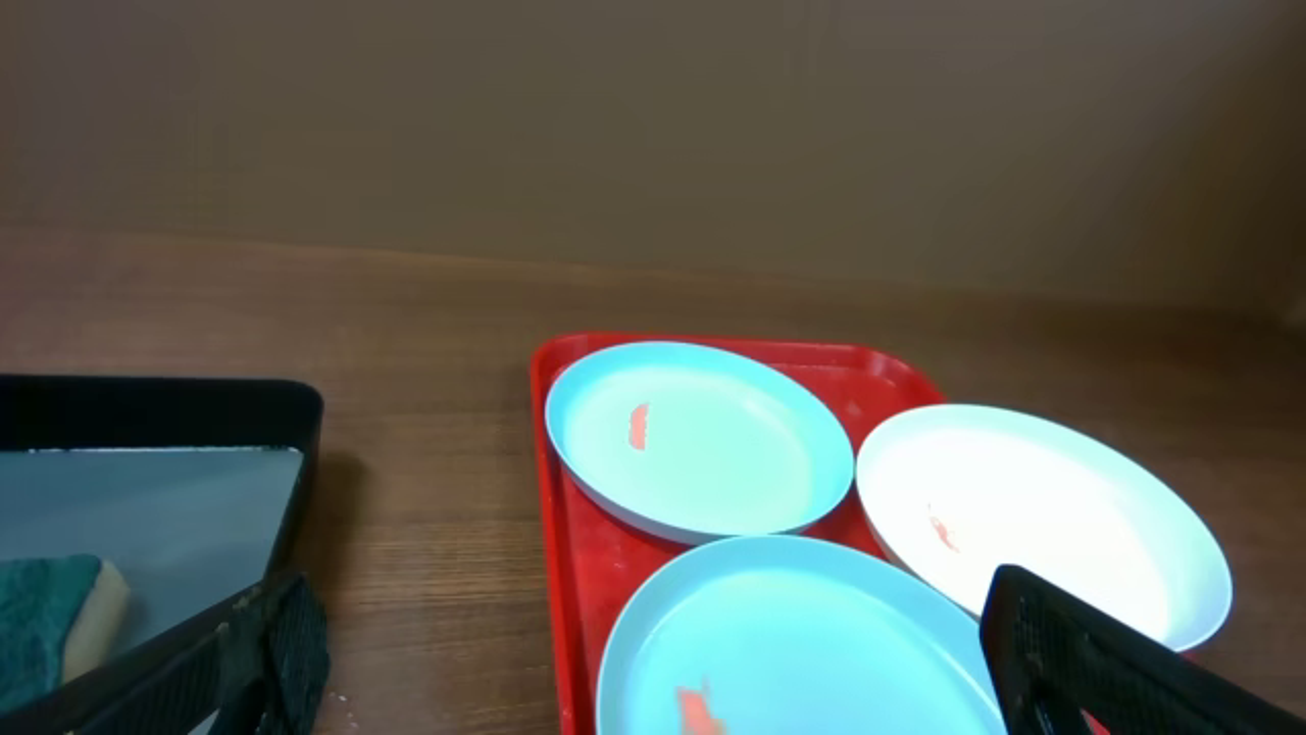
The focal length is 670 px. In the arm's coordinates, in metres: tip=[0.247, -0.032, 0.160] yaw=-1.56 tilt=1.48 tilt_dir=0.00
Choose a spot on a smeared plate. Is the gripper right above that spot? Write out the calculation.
Smeared plate: pixel (705, 450)
Going straight down, the gripper lands: below the picture
Error right in the picture: about 0.060 m
Error up in the picture: about 0.260 m
Picture right, in the arm's axes = (cos(yaw), sin(yaw)) = (cos(-1.56), sin(-1.56)) = (0.011, -1.000)
Picture up, in the arm's axes = (-sin(yaw), cos(yaw)) = (1.000, 0.011)
Move = error right * picture right + error up * picture up = 0.060 * (0.011, -1.000) + 0.260 * (1.000, 0.011) = (0.261, -0.057) m
Goal = tip + move = (0.247, -0.032) + (0.261, -0.057) = (0.508, -0.089) m
Distance to move = sqrt(0.261^2 + (-0.057)^2) = 0.267 m
Lined up (within 0.02 m)? 0.267 >= 0.02, so no
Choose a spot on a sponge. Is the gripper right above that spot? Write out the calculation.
Sponge: pixel (66, 595)
Going straight down, the gripper lands: below the picture
Error right in the picture: about -0.187 m
Error up in the picture: about 0.093 m
Picture right, in the arm's axes = (cos(yaw), sin(yaw)) = (cos(-1.56), sin(-1.56)) = (0.011, -1.000)
Picture up, in the arm's axes = (-sin(yaw), cos(yaw)) = (1.000, 0.011)
Move = error right * picture right + error up * picture up = -0.187 * (0.011, -1.000) + 0.093 * (1.000, 0.011) = (0.091, 0.188) m
Goal = tip + move = (0.247, -0.032) + (0.091, 0.188) = (0.338, 0.156) m
Distance to move = sqrt(0.091^2 + 0.188^2) = 0.209 m
Lined up (within 0.02 m)? 0.209 >= 0.02, so no
